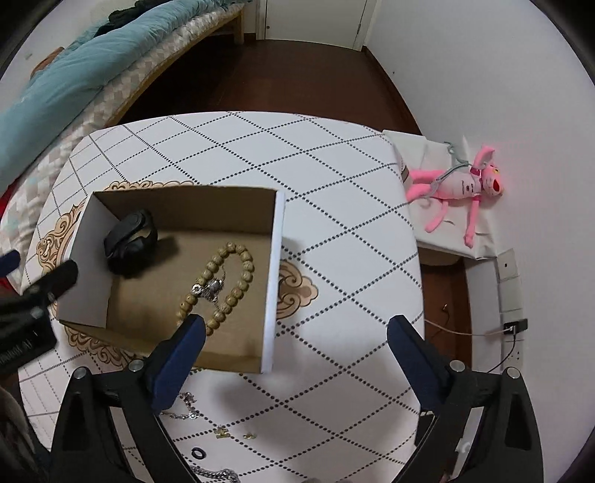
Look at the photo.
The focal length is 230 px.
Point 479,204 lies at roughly 51 cm from the camera.
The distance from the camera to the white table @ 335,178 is 24 cm.
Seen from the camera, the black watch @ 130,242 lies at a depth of 15 cm.
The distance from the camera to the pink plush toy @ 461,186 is 51 cm.
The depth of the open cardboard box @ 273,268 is 13 cm.
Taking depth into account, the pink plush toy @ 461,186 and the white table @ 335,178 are 51 cm apart.
